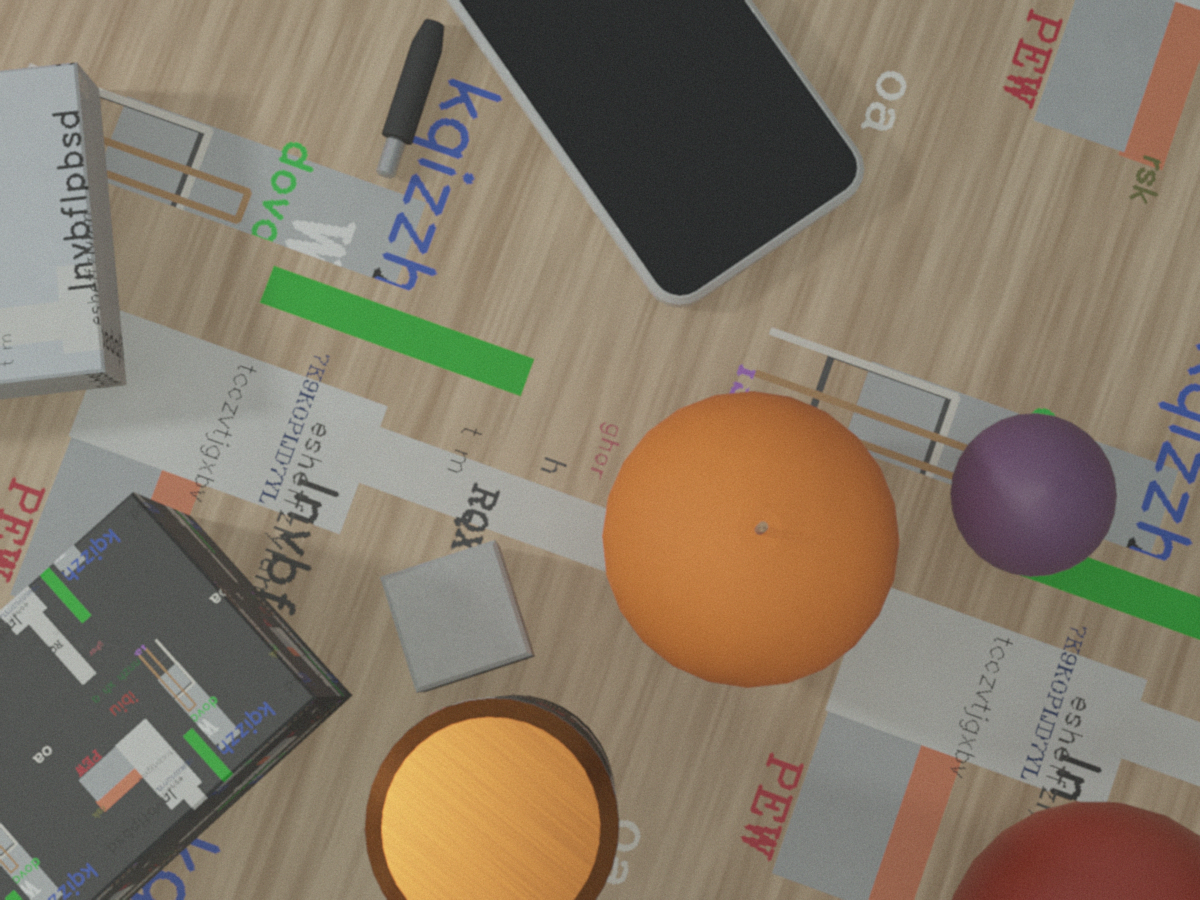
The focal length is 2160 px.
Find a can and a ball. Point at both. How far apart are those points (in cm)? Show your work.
Can: pixel (494, 806), depth ≈ 44.6 cm
Ball: pixel (1033, 495), depth ≈ 54.5 cm
Difference across the image ≈ 14.5 cm
Depth difference = 54.5 − 44.6 = 9.9 cm
Distance = √(difference across the image² + depth difference²) = √(14.5² + 9.9²) = 17.6 cm
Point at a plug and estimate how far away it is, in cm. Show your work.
Position in the image: (411, 95)
Edge pixels: (384, 177), (435, 20)
Span in the image = √((435 − 384)² + (177 − 20)²) = 165 px
Real span ≈ 4.6 cm
Distance from the camera = focal length × real span / span in the image = 2160 × 4.6 / 165 = 60.2 cm
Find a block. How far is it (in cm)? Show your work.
Position in the image: (457, 617)
Edge pixels: (398, 635), (516, 598)
Span in the image = √((516 − 398)² + (635 − 598)²) = 124 px
Real span ≈ 3.2 cm
Distance from the camera = focal length × real span / span in the image = 2160 × 3.2 / 124 = 55.7 cm
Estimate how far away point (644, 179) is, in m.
0.588
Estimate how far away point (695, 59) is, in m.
0.592
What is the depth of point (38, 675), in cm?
50.7
